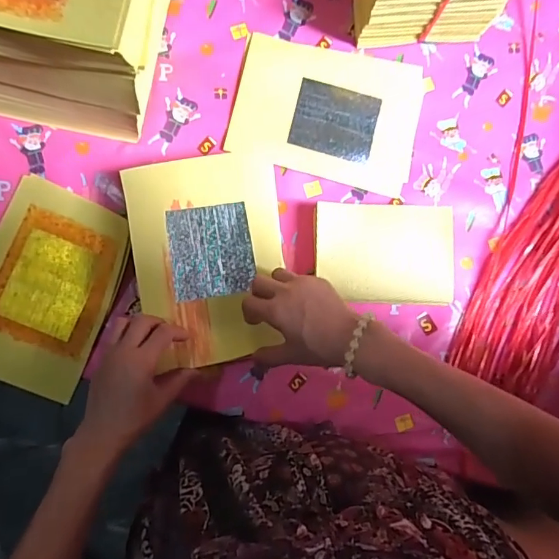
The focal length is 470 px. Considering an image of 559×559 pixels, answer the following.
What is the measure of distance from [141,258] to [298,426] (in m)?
0.272

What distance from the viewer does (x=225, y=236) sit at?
0.521m

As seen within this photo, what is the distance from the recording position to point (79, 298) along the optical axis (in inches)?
21.59

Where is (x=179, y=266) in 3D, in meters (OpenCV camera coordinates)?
(-0.109, -0.014, 0.511)

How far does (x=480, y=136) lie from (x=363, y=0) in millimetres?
228

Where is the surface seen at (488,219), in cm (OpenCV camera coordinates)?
(27.1, -7.7, 60.7)

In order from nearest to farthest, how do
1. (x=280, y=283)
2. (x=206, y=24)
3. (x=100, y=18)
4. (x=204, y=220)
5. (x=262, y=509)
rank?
(x=100, y=18)
(x=262, y=509)
(x=280, y=283)
(x=204, y=220)
(x=206, y=24)

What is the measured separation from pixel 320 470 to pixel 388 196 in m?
0.350

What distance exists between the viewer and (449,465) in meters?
0.577

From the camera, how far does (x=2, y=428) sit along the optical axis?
1.224 meters

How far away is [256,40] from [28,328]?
1.473 feet

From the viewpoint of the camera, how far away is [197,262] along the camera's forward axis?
51.5 centimetres

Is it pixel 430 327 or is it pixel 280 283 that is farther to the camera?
pixel 430 327

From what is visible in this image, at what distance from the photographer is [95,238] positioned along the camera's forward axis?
55.3 cm

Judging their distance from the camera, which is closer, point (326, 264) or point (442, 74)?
point (326, 264)

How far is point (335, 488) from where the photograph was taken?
0.395m

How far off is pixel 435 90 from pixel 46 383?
603 mm

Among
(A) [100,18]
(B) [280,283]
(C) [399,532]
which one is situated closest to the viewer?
(C) [399,532]

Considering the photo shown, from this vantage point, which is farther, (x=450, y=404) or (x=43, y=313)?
(x=43, y=313)

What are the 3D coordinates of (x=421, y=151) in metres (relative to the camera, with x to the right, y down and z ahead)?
(0.184, -0.166, 0.607)

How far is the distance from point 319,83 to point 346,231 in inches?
7.85

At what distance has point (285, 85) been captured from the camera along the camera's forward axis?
23.31 inches

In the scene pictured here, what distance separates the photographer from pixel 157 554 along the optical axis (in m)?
0.396
